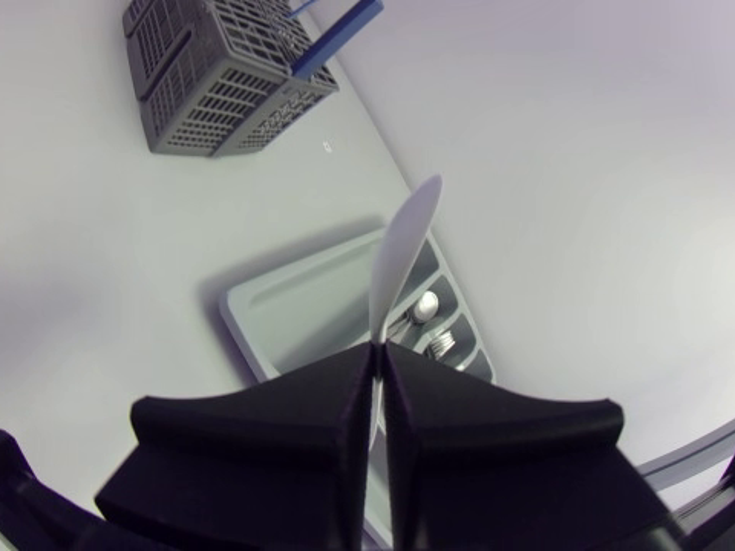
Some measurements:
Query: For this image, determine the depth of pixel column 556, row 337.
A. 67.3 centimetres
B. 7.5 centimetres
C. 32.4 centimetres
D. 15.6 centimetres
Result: A.
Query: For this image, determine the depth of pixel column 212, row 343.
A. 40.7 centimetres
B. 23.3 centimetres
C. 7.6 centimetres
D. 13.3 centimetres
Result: B.
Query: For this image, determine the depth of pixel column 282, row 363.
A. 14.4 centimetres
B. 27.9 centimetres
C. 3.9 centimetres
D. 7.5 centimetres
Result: B.
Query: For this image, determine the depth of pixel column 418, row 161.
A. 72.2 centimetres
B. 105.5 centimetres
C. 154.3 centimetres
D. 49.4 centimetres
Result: A.
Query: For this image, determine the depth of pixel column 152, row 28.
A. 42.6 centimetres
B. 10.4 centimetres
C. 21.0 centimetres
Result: C.
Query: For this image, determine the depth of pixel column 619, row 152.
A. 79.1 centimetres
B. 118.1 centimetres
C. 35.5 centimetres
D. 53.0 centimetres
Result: D.
